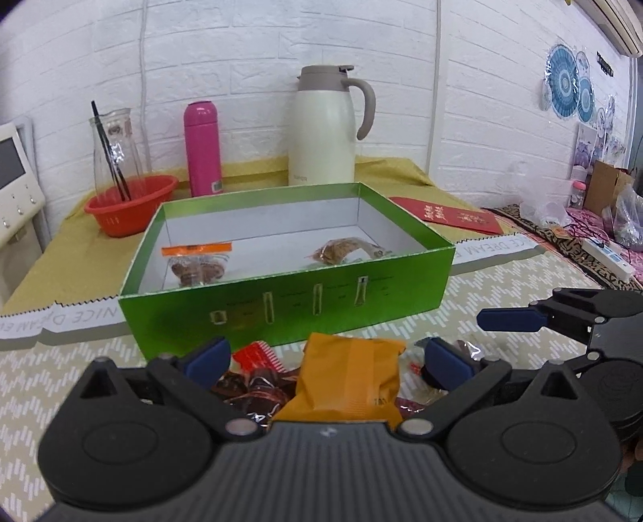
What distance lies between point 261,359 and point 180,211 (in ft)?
0.801

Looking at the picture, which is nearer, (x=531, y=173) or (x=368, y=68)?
(x=368, y=68)

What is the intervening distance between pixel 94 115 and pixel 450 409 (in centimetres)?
53.1

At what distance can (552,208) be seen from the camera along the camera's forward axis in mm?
715

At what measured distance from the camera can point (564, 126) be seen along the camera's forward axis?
0.835 meters

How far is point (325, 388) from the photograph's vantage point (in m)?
0.136

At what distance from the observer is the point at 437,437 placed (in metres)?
0.057

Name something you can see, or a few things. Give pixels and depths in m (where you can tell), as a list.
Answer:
- orange-sealed pack [197, 263]: 0.250 m
- dark red wrapper [257, 382]
- green box [281, 297]: 0.212 m
- clear brown pack [342, 251]
- orange packet [350, 382]

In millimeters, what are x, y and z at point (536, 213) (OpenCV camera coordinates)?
(582, -152, 700)

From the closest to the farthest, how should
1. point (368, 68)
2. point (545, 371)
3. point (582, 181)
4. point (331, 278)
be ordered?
point (545, 371) → point (331, 278) → point (368, 68) → point (582, 181)

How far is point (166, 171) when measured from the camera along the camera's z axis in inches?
20.57

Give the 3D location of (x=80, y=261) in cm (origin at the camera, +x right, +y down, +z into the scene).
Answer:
(-37.8, -0.8, 33.4)

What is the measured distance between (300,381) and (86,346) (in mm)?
230

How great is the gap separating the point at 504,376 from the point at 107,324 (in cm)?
32.3

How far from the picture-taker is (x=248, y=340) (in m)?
0.224

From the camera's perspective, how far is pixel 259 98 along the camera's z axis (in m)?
0.523

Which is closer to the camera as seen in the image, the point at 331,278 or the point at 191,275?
the point at 331,278

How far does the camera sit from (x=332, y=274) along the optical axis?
0.217 metres
